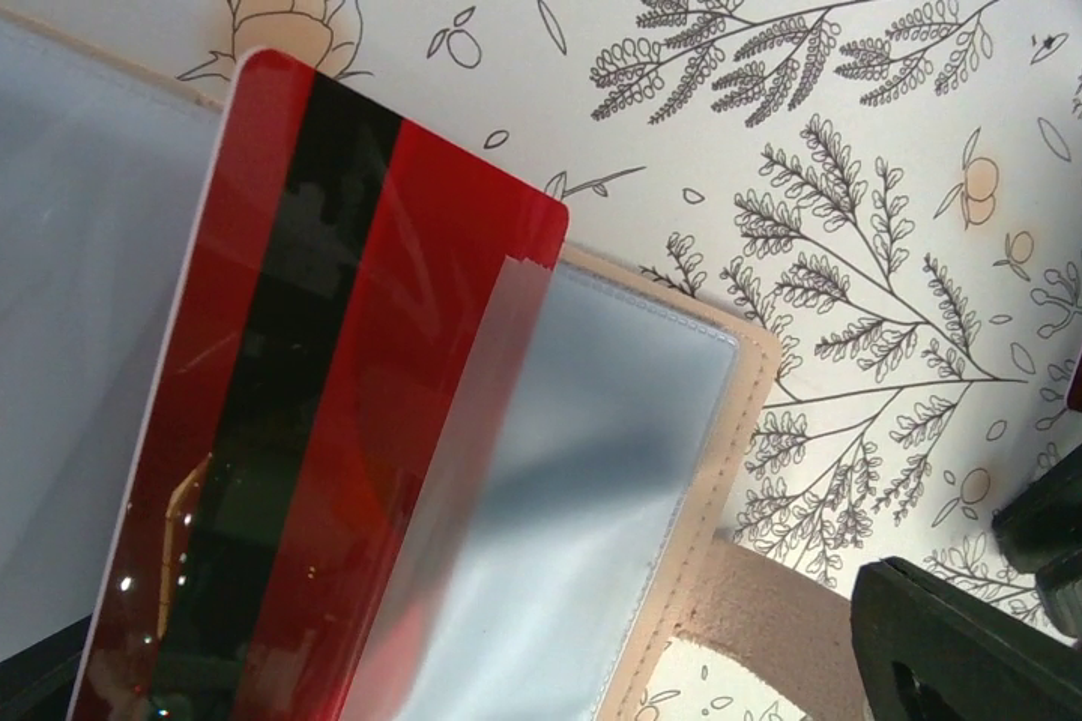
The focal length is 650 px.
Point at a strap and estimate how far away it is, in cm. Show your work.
Position in the image: (764, 616)
Edge pixels: (761, 678), (813, 583)
Size in the image = sqrt((813 - 761)^2 + (678 - 583)^2) = 108 px
True size ≈ 2.1 cm
Depth = focal length * true size / size in the image = 650 * 2.1 / 108 = 12.6 cm
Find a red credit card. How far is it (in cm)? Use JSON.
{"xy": [361, 226], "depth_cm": 7.8}
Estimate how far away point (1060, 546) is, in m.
0.15
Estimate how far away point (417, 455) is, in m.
0.09
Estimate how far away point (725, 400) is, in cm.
12.2
